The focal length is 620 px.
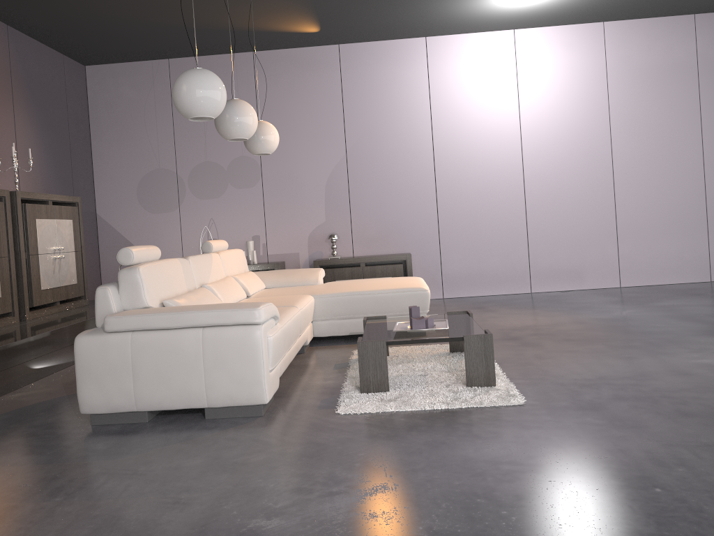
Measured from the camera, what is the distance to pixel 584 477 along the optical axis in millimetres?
2032

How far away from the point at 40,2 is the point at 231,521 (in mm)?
5059

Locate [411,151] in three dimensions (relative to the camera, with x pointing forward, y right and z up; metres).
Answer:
(7.09, 0.62, 0.99)

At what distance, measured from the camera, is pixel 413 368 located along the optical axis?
3.67 metres

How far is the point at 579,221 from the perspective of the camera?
701 centimetres

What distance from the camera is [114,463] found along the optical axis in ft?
8.11

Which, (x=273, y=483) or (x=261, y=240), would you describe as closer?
(x=273, y=483)

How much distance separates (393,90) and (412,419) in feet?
16.4

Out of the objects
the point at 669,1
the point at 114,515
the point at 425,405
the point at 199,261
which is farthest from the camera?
the point at 669,1

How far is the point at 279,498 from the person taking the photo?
6.67 feet

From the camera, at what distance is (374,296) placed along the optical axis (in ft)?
15.4

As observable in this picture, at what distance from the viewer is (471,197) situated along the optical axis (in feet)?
23.2

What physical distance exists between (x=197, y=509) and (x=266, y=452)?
50 cm

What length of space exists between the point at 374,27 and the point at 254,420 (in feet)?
16.0

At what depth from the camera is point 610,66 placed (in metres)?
6.96

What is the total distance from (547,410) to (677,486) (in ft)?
2.83

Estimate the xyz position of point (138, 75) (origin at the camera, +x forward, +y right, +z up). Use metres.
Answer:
(7.23, -2.56, 1.89)

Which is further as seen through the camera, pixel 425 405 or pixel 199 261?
pixel 199 261

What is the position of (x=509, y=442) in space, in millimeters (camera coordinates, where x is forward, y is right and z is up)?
(2403, 593, -796)

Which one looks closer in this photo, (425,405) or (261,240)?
(425,405)

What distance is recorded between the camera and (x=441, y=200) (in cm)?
708

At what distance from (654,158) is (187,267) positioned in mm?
5465

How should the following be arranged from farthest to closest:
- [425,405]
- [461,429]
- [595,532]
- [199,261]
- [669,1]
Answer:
1. [669,1]
2. [199,261]
3. [425,405]
4. [461,429]
5. [595,532]
